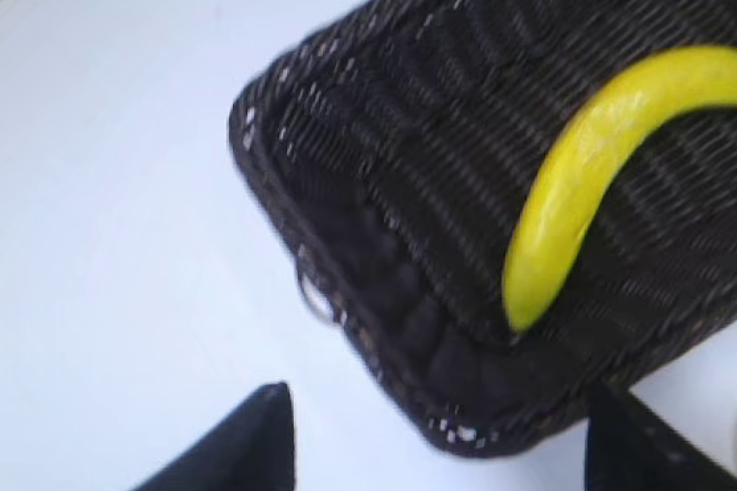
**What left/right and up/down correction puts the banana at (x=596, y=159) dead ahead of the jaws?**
Right: 7.5 centimeters, then up: 1.1 centimeters.

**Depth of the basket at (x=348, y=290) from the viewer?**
Around 28.0 centimeters.

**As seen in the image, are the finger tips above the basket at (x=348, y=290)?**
No.

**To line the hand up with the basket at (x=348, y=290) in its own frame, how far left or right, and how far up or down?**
Left: 3.7 centimeters, then down: 3.8 centimeters.

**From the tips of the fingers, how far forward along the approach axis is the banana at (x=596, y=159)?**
Around 19.7 centimeters.

